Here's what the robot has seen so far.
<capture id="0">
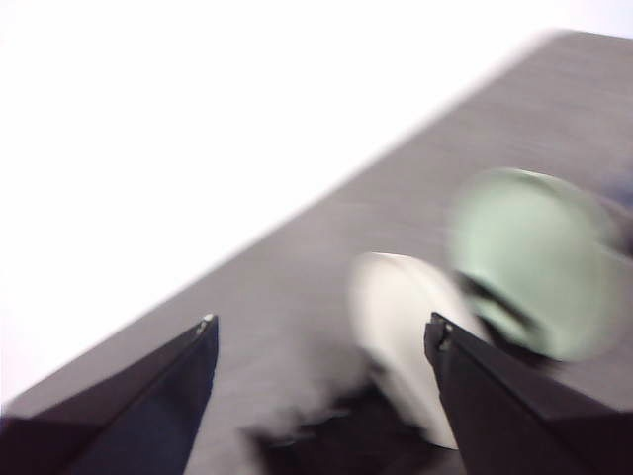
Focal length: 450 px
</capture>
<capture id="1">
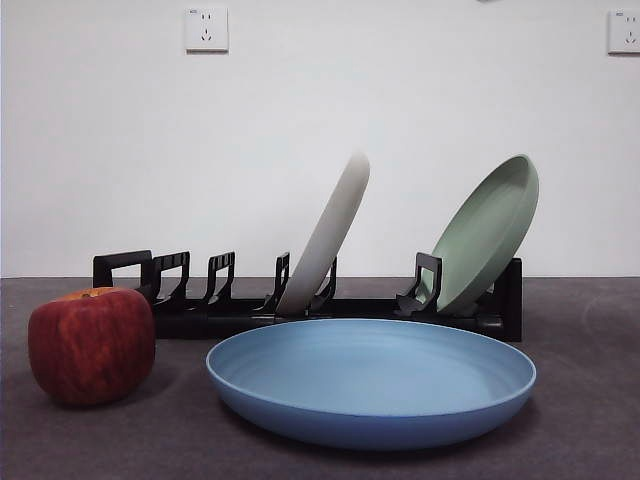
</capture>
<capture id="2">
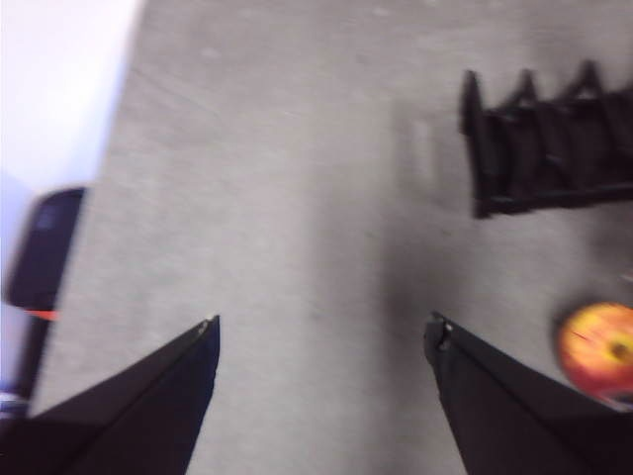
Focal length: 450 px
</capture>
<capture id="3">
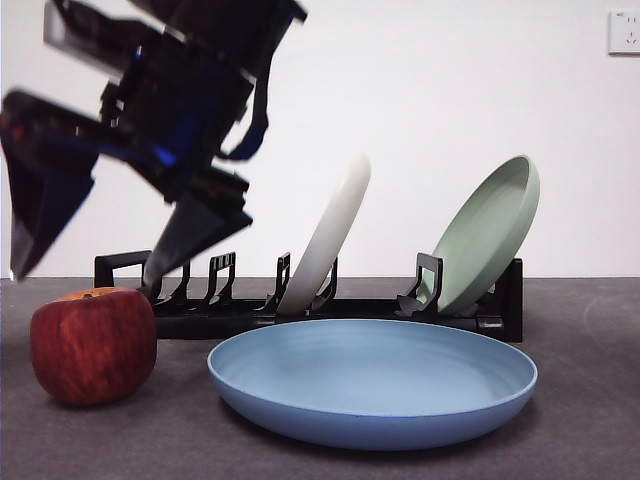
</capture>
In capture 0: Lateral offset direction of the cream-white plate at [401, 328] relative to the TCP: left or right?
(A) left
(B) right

(B)

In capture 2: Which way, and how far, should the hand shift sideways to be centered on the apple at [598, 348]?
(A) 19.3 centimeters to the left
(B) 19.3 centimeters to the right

(B)

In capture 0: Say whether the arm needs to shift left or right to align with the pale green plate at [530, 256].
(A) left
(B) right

(B)

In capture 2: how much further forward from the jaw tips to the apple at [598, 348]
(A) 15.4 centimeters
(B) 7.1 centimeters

(A)

